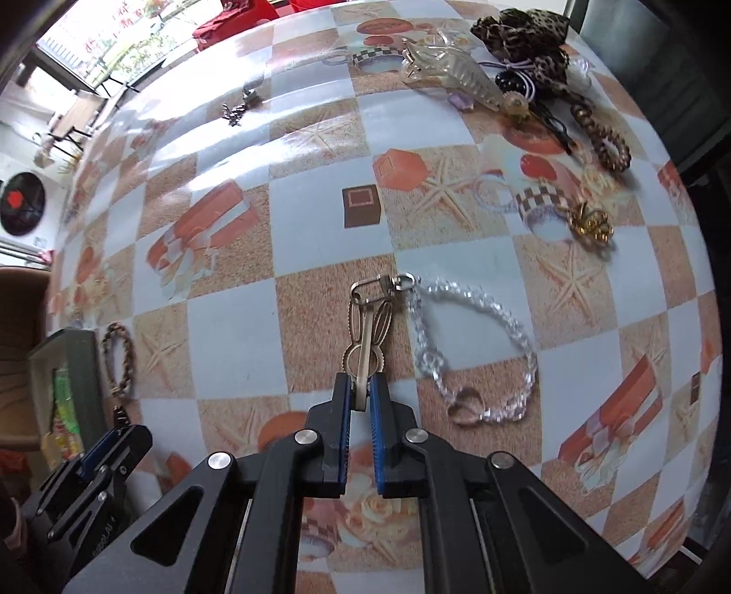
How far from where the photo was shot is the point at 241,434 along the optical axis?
5.65 inches

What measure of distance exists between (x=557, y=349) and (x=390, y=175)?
13.5 centimetres

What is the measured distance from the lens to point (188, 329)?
157 millimetres

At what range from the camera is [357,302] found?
0.14m

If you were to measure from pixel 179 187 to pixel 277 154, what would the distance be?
0.09 meters

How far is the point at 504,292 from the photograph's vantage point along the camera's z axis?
0.13 m

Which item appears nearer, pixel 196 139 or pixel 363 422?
pixel 363 422

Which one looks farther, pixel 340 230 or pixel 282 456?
pixel 340 230

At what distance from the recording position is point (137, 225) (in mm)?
179

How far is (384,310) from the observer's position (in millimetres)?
139

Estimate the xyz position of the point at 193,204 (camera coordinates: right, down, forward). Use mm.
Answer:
(-121, -79, 169)

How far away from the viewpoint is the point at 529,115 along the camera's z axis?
133 millimetres

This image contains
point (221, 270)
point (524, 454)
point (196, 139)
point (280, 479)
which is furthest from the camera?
point (196, 139)

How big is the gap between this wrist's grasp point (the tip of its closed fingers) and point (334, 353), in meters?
0.02

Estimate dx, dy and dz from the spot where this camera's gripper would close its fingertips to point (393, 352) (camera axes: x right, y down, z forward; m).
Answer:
(0.016, -0.017, 0.007)

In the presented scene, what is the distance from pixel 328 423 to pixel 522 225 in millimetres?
140

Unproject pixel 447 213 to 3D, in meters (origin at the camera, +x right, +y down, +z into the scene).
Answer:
(0.048, -0.054, 0.140)

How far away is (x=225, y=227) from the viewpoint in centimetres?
16.1

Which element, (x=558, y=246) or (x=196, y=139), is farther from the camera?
(x=196, y=139)

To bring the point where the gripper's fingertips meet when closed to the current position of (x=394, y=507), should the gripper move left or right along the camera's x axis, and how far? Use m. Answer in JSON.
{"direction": "right", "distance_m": 0.018}

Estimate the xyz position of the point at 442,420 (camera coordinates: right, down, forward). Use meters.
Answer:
(0.042, 0.053, 0.129)

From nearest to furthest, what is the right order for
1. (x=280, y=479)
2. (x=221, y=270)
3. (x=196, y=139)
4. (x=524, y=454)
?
(x=280, y=479) < (x=524, y=454) < (x=221, y=270) < (x=196, y=139)

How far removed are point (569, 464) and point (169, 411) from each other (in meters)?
0.26

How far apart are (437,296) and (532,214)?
0.08m

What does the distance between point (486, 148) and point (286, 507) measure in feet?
0.64

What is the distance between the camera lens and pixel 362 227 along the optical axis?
0.480ft

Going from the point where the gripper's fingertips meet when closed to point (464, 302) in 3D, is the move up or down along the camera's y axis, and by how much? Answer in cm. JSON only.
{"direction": "up", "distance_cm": 4.1}
